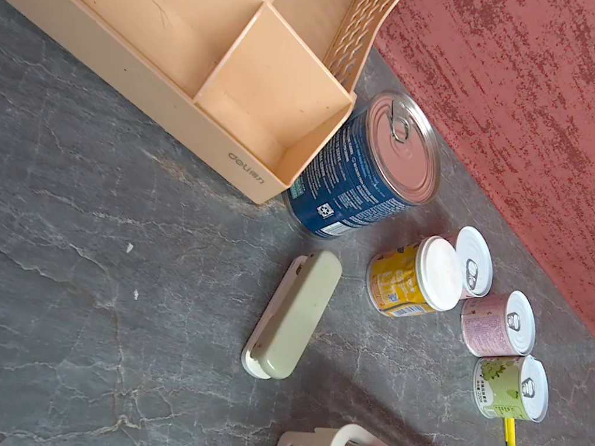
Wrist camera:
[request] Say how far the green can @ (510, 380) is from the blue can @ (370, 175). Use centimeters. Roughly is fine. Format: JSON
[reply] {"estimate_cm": 33}
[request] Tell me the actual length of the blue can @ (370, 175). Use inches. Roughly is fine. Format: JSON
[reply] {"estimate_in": 5}
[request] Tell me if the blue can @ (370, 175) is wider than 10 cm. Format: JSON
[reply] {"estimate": false}
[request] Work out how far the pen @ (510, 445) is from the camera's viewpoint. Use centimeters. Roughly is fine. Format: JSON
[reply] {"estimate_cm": 53}
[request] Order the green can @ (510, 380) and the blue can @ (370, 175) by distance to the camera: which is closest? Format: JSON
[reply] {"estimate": "blue can"}
